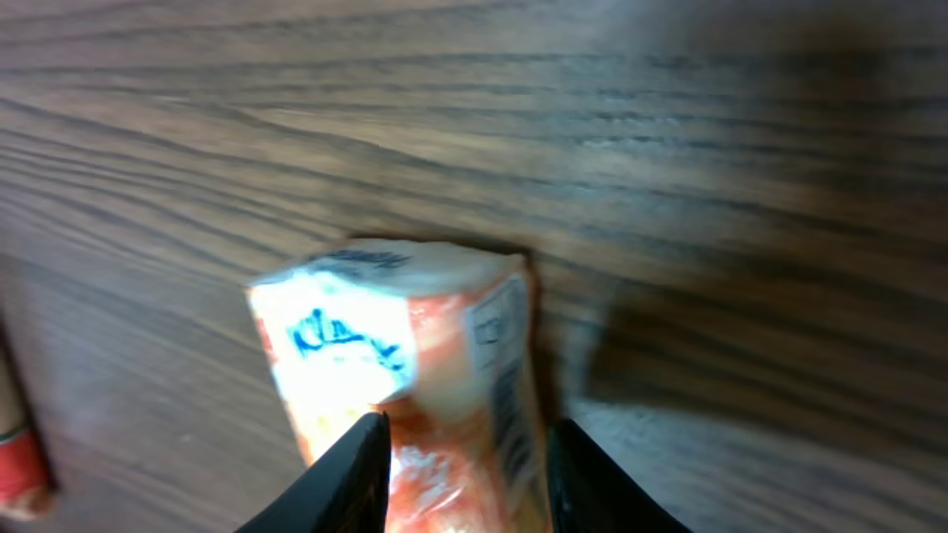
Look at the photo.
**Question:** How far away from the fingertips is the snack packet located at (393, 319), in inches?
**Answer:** 1.2

